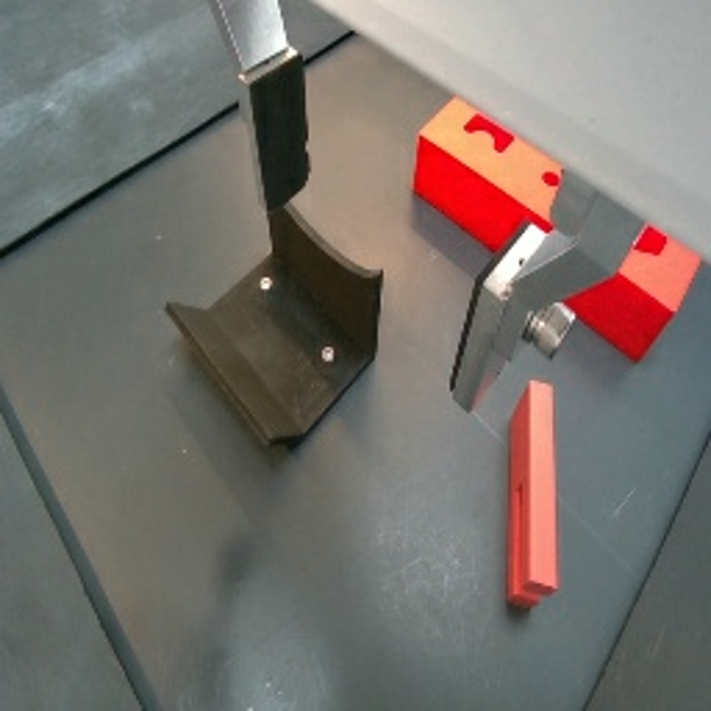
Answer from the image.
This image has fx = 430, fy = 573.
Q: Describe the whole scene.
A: A gripper's two metal fingers reach over a dark grey work surface. A black cradle-like holder with two screws sits to the left, while a slim reddish bar lies at the lower right. Behind the right finger is a long red block with a lighter orange top and red cutouts.
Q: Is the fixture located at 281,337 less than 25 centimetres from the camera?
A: No
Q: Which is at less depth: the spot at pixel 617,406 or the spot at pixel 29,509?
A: The spot at pixel 29,509
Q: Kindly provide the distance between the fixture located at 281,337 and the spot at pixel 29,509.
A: Around 18.7 centimetres
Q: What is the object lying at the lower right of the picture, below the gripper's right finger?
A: It is a narrow, salmon-red bar with a slot along its side.
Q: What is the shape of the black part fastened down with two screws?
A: An open cradle with raised sides
